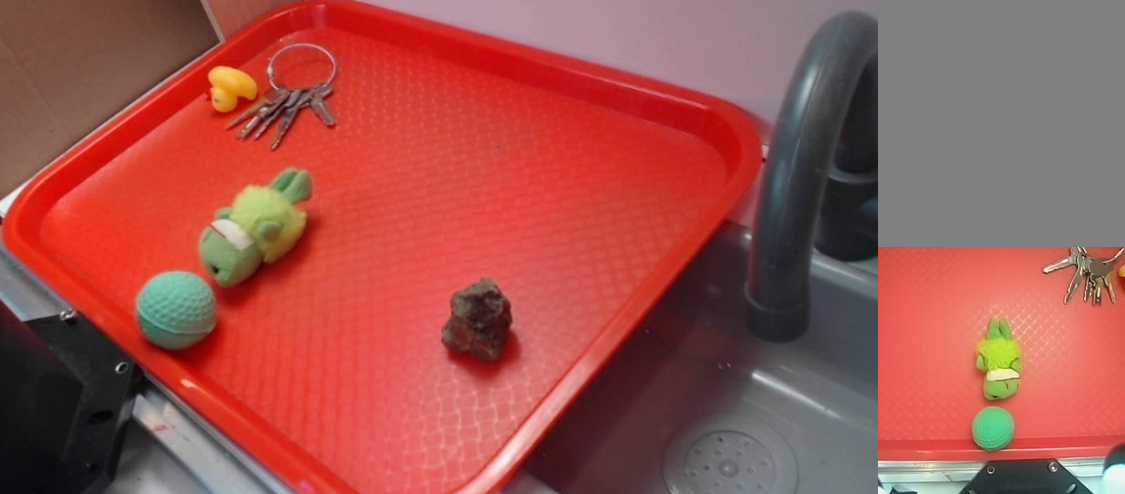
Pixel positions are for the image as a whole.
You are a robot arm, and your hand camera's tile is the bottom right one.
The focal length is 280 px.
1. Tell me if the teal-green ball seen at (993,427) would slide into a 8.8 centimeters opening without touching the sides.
yes
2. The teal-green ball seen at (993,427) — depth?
Somewhere near 25.5 centimeters.
